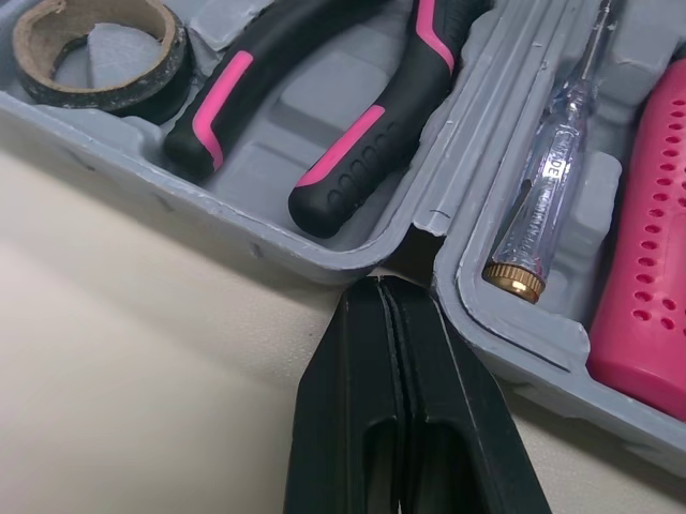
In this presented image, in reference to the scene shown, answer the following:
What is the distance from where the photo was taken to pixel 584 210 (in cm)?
9.3

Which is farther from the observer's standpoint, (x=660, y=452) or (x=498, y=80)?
(x=498, y=80)

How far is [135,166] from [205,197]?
17 millimetres

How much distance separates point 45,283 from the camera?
0.295 ft

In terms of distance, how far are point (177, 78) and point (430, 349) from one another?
87 millimetres

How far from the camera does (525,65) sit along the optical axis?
10.1 cm

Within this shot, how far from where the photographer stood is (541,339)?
7.5 cm

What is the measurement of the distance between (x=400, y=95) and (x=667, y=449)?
86 mm

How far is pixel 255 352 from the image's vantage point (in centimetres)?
8.7

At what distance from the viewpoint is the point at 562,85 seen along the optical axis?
10.9 centimetres

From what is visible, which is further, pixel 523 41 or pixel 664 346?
pixel 523 41

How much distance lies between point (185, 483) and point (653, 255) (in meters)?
0.104

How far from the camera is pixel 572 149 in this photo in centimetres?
10.0

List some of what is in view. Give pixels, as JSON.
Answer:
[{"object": "clear tester screwdriver", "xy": [546, 182]}]

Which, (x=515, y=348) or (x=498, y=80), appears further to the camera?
(x=498, y=80)

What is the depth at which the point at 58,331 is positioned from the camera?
8.7cm

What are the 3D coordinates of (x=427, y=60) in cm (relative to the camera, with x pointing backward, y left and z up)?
(-9.9, -2.0, 4.6)

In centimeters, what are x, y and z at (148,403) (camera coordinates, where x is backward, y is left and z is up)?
(-8.2, 3.8, -2.9)
